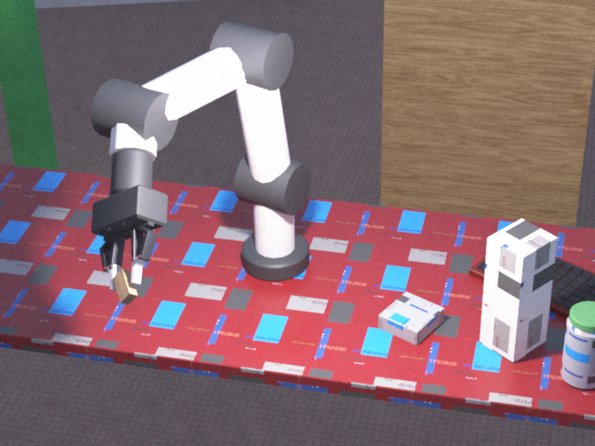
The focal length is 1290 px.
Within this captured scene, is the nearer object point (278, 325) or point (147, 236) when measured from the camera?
point (147, 236)

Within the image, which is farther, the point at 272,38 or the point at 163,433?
the point at 163,433

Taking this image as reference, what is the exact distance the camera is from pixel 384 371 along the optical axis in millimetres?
2060

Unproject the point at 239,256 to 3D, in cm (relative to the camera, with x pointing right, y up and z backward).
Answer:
(-10.5, -6.1, -232.9)

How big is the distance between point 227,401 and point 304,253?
120.8cm

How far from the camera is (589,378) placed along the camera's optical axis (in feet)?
6.546

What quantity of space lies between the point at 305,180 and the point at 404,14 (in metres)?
1.403

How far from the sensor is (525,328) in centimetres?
204.7

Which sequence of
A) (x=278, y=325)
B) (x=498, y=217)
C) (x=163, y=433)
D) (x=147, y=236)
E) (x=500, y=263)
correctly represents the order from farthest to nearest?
(x=498, y=217) → (x=163, y=433) → (x=278, y=325) → (x=500, y=263) → (x=147, y=236)

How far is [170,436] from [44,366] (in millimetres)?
466

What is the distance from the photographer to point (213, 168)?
14.316 ft

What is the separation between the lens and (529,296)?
6.610 feet

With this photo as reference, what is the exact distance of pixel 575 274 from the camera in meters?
2.236

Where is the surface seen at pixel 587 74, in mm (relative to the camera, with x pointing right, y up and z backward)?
(781, 399, -3471)

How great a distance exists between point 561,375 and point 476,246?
37.9cm

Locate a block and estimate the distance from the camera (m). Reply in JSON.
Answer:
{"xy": [124, 287], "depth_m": 1.883}

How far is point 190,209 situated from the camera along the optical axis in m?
2.460

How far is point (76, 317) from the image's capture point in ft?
7.192
